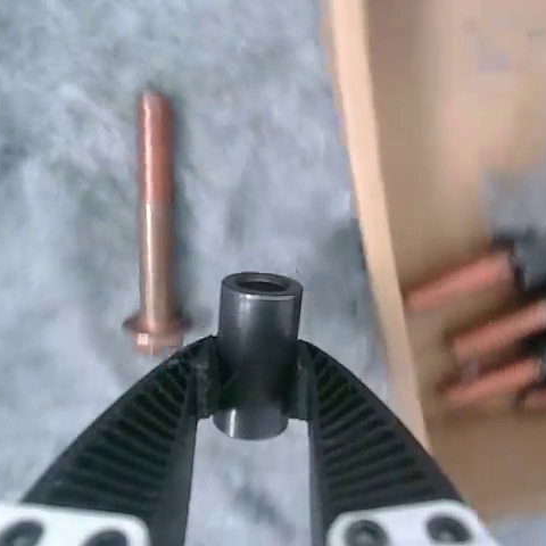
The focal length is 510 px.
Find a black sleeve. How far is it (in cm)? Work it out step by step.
Position in the image: (261, 313)
Opposite edges: (259, 273), (259, 439)
Size in pixels = 439 - 273 = 166 px
True size ≈ 3.8 cm
Depth = focal length * true size / size in pixels = 510 * 3.8 / 166 = 11.7 cm
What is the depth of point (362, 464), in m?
0.089
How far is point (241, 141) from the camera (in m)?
0.142
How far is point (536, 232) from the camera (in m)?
0.149
